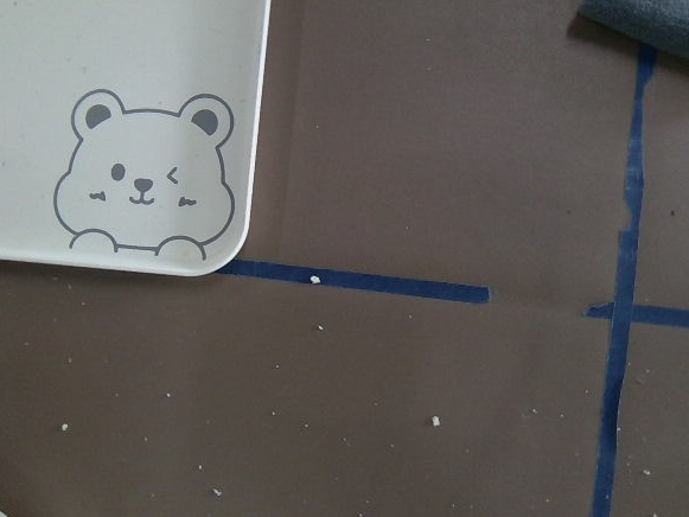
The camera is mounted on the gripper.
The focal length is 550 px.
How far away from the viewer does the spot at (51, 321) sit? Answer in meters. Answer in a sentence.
In camera coordinates, the spot at (51, 321) has a depth of 0.339 meters.
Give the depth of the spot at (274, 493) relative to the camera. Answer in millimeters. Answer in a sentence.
From the lens, the spot at (274, 493) is about 319 millimeters away.
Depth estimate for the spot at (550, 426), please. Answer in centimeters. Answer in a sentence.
Relative to the camera, the spot at (550, 426) sits at a depth of 30.5 centimeters.
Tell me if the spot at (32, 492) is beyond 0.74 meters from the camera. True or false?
false
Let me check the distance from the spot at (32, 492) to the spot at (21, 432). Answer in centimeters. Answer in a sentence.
The straight-line distance between the spot at (32, 492) and the spot at (21, 432) is 3.7 centimeters.
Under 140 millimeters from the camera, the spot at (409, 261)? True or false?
false
